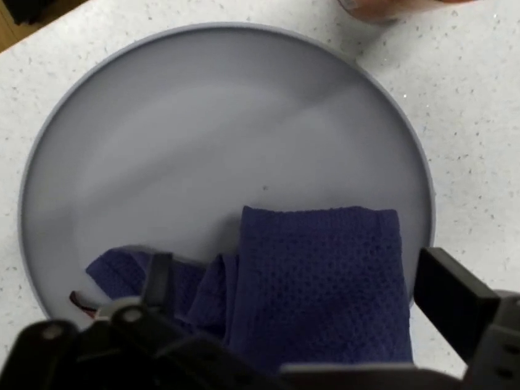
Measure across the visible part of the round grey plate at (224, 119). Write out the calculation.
Actual size ≈ 24.3 cm
Edge pixels: (22, 188), (418, 144)
Size in pixels = √((418 − 22)² + (188 − 144)²) = 398 px
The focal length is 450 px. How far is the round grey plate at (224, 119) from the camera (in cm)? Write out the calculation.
Distance from the camera = focal length × actual size / size in pixels = 450 × 24.3 / 398 = 27.5 cm
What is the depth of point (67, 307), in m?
0.314
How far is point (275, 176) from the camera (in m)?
0.288
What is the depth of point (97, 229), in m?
0.302
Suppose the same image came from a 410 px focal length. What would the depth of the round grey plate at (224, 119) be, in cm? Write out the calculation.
Distance from the camera = focal length × actual size / size in pixels = 410 × 24.3 / 398 = 25.0 cm
